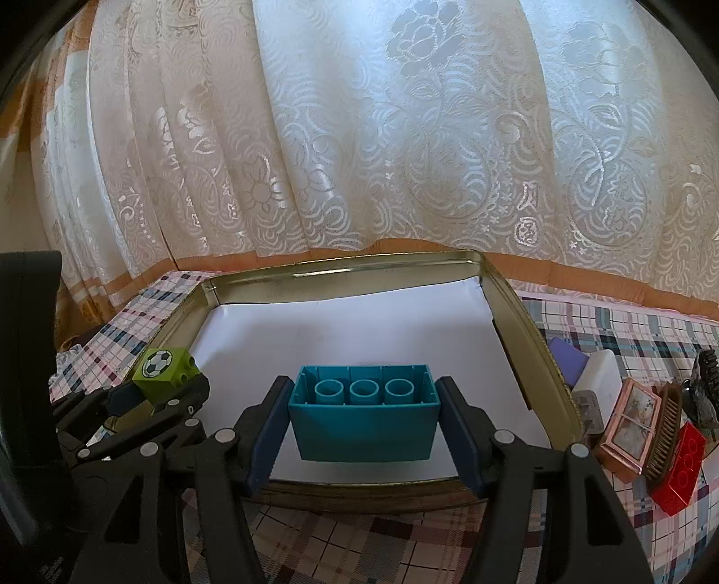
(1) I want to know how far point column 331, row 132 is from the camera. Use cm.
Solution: 22.7 centimeters
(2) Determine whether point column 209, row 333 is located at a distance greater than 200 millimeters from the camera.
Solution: yes
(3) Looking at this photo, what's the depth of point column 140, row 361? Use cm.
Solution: 16.3 centimeters
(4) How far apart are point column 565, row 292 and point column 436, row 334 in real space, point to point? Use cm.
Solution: 16.9 centimeters
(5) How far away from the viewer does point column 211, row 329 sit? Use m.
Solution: 0.255 meters
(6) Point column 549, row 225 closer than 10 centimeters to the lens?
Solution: no
